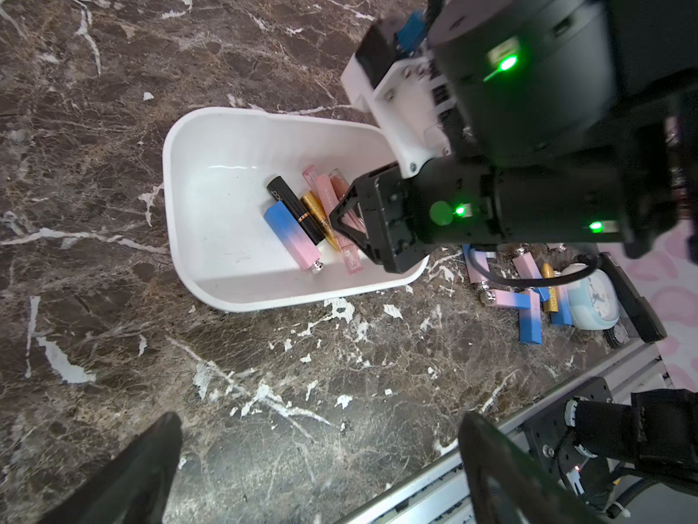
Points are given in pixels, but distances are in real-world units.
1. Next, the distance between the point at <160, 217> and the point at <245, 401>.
About 0.176 m.
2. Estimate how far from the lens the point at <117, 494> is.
About 0.060 m.
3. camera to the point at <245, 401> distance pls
About 0.255 m.
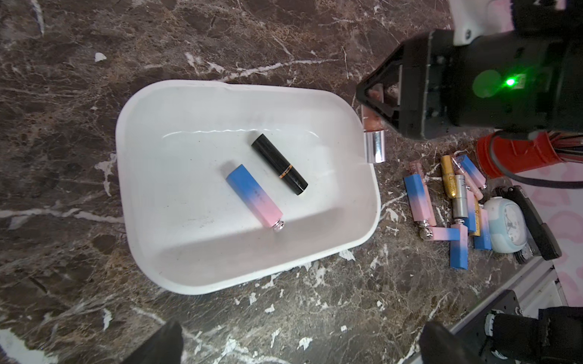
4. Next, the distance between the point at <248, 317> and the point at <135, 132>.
About 0.196 m.
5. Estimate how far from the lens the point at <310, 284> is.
About 0.297 m.
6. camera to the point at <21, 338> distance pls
About 0.191 m.
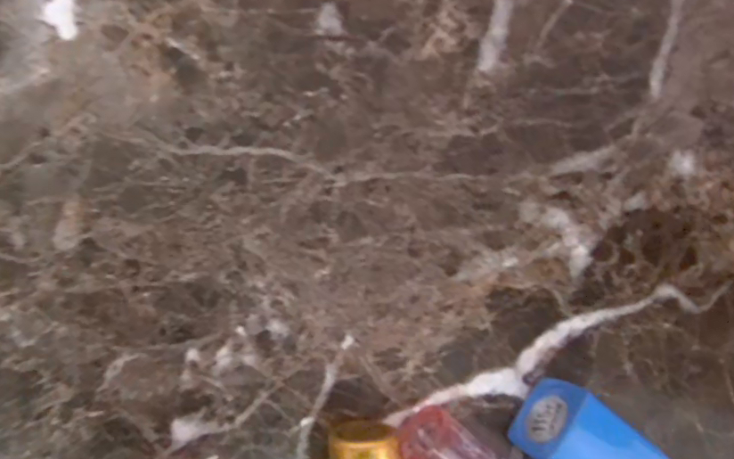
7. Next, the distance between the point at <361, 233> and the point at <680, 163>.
About 0.101 m.
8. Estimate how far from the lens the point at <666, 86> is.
About 0.199 m.
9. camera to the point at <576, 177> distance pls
About 0.188 m.
